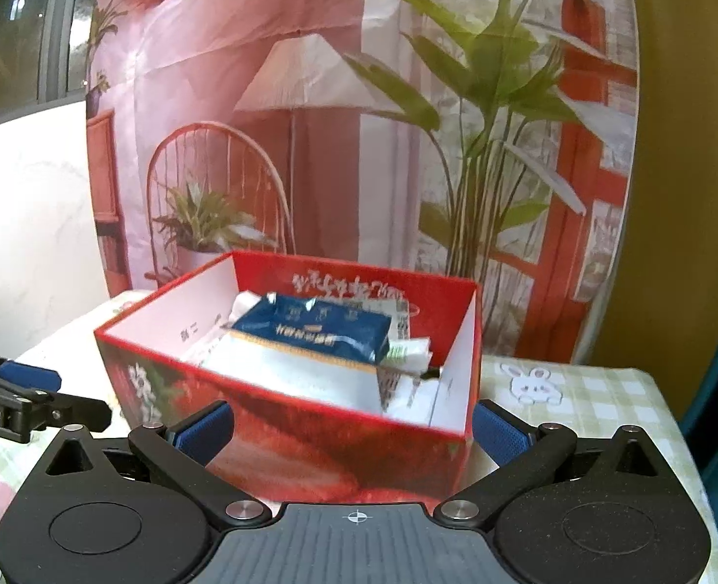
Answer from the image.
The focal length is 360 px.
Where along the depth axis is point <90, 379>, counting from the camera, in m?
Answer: Close to 0.384 m.
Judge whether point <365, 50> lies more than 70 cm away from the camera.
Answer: No
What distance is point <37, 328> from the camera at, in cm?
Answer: I'd estimate 88.0 cm.
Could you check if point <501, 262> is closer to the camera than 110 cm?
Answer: Yes
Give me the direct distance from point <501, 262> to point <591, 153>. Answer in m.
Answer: I'd say 0.217 m.
